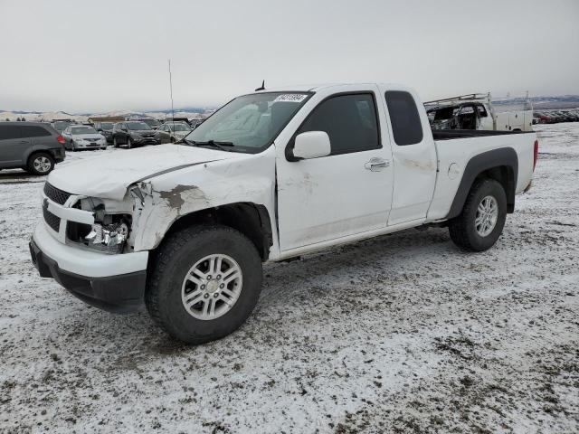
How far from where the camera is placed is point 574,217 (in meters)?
6.29

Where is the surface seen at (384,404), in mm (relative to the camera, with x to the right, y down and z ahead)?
(535, 1062, 2430)

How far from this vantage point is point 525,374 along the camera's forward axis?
266 centimetres

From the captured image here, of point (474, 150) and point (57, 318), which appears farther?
point (474, 150)

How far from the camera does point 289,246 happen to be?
3408 mm

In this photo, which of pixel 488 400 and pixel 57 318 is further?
pixel 57 318

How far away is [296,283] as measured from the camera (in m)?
4.20

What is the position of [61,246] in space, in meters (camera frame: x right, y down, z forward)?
(-1.58, 0.20, 2.97)

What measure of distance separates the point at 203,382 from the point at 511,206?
167 inches

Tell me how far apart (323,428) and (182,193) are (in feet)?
5.32

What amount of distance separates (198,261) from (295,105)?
5.00 ft

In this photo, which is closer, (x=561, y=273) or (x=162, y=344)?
(x=162, y=344)

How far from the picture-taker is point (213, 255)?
299 cm

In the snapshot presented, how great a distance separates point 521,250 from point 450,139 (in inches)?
64.3

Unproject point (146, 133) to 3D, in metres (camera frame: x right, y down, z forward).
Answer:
(-7.92, -4.62, 23.70)

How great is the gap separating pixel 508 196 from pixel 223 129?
3.47 meters

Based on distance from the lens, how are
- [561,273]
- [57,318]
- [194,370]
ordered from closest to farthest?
[194,370]
[57,318]
[561,273]

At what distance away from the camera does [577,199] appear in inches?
293

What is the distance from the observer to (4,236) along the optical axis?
19.4 feet

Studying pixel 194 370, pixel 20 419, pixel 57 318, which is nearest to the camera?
pixel 20 419

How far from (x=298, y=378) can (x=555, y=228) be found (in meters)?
4.78

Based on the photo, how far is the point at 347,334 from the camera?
125 inches

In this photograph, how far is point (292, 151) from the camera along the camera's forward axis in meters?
3.28
